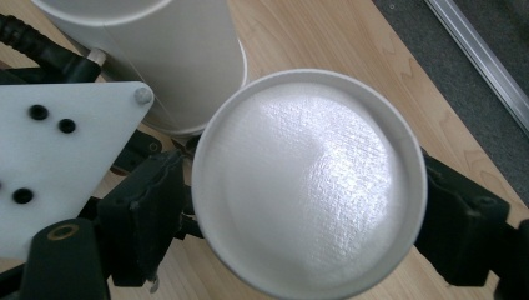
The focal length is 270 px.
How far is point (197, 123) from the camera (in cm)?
16.5
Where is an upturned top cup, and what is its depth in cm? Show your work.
Location: (308, 181)
Opposite edges: (191, 184), (426, 184)
Apparent size = 426 - 191 = 235 px
True size ~ 6.3 cm
Distance = focal length * true size / apparent size = 270 * 6.3 / 235 = 7.2 cm
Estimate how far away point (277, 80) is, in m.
0.078
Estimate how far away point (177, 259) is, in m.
0.299
